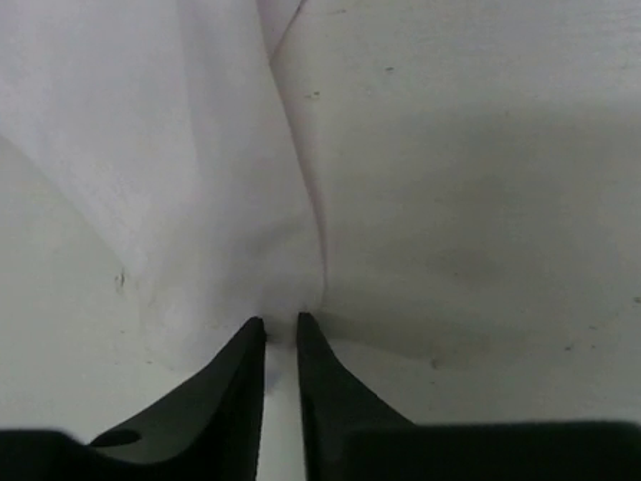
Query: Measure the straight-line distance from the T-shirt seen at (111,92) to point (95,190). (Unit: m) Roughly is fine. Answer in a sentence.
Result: The estimated distance from point (95,190) to the T-shirt seen at (111,92) is 0.03 meters.
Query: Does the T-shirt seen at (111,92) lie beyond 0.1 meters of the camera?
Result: Yep
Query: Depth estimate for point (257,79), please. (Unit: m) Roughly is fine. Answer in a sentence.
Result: In this image, the depth of point (257,79) is roughly 0.14 meters.
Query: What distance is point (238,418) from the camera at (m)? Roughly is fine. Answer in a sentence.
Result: The camera depth at point (238,418) is 0.09 meters.
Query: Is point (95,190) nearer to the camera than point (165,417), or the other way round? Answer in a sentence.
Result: Between point (165,417) and point (95,190), the one that comes first in depth is point (165,417).
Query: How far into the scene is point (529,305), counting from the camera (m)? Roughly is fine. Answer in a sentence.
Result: The camera sees point (529,305) at a depth of 0.12 meters.
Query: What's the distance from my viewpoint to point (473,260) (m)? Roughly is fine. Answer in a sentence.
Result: Relative to the camera, point (473,260) sits at a depth of 0.12 meters.
